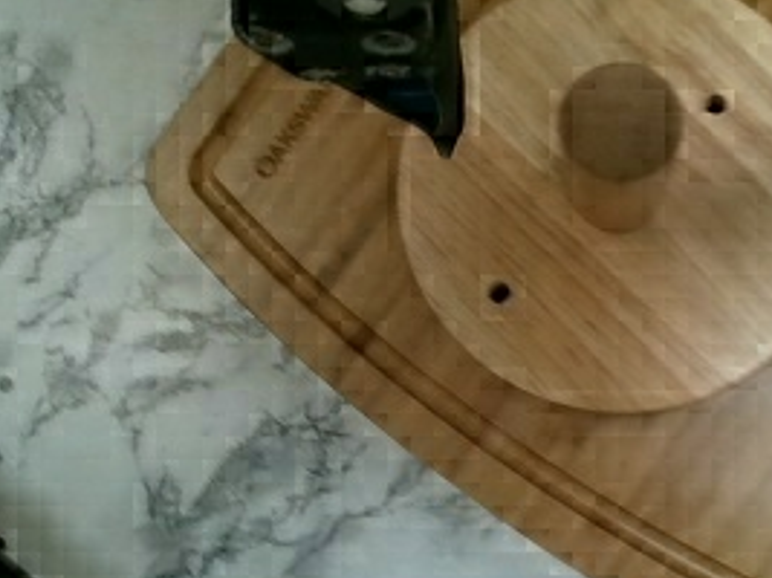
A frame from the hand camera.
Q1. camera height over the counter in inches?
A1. 12.7

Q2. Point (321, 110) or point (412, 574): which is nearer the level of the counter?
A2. point (412, 574)

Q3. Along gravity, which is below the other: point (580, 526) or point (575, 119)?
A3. point (580, 526)

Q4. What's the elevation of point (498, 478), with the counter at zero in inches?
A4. 0.8

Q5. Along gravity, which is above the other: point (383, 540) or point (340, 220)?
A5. point (340, 220)

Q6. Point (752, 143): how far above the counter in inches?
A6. 1.7

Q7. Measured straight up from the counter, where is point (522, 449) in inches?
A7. 0.8

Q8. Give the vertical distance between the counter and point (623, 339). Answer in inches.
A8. 1.7

